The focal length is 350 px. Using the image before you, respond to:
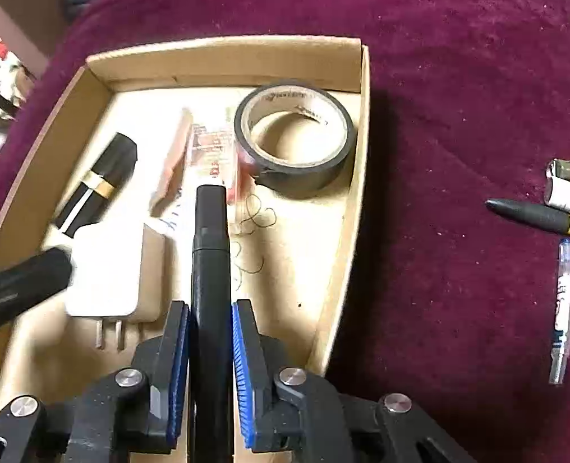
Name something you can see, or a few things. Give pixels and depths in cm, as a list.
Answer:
- black lipstick tube (102, 185): 18.3 cm
- tape roll (295, 133): 18.4 cm
- cardboard tray (360, 167): 13.4 cm
- purple cloth (450, 50): 18.8 cm
- black marker (208, 302): 11.6 cm

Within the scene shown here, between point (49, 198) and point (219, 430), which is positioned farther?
point (49, 198)

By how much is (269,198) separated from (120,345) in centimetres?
10.8

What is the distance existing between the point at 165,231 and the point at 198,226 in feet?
0.17

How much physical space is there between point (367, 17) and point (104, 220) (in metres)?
0.23

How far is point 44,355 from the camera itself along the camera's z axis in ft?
0.54

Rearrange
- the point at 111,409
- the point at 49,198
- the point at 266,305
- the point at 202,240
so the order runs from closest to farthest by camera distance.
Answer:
the point at 111,409 < the point at 202,240 < the point at 266,305 < the point at 49,198

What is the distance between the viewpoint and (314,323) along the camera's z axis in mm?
149

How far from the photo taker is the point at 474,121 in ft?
0.56

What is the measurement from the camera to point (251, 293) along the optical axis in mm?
159

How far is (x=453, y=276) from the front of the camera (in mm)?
146

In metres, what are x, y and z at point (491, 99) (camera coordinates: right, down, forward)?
(0.129, -0.075, 0.171)

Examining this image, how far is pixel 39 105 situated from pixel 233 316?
30.0cm

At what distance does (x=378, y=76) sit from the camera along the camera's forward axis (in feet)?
0.63

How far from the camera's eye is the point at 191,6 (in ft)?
0.85

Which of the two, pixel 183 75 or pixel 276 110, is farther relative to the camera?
pixel 183 75

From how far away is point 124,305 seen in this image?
141 mm

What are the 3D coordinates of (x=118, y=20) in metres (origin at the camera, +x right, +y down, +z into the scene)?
(-0.159, -0.220, 0.277)
